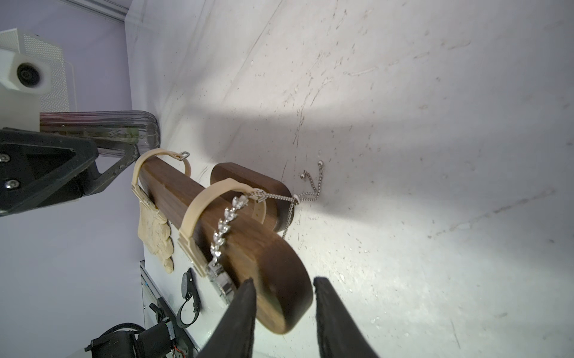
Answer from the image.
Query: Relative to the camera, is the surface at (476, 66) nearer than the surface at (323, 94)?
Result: yes
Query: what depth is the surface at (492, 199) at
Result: 10.2 centimeters
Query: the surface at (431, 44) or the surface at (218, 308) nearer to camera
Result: the surface at (431, 44)
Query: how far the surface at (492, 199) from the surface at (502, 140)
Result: 2.8 centimeters
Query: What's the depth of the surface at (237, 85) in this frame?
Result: 23.8 centimeters
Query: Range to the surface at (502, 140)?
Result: 9.9 centimeters
